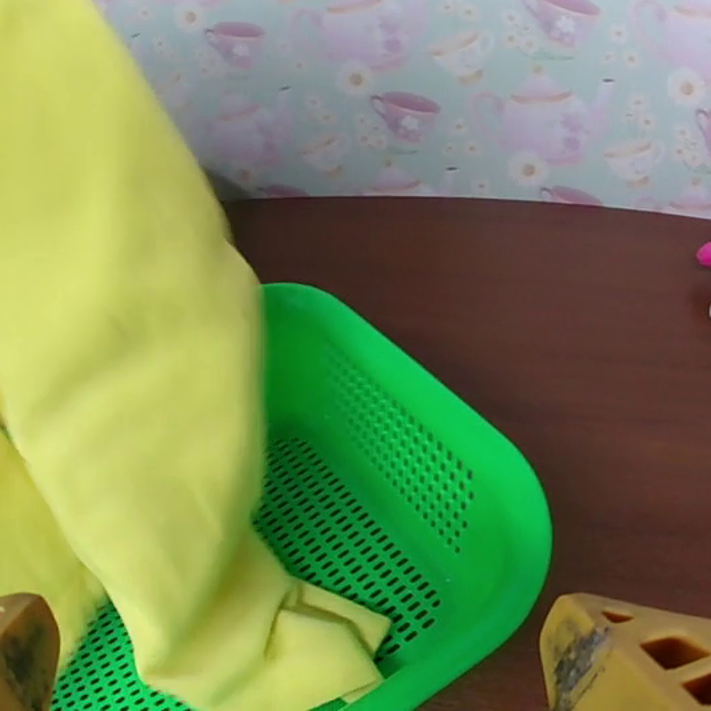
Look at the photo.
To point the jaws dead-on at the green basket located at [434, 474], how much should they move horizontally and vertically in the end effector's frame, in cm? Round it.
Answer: 5 cm to the right and 8 cm down
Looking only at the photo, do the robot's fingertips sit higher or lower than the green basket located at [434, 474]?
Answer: lower
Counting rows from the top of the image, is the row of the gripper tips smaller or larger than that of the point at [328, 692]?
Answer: smaller
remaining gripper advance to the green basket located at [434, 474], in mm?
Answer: 138 mm
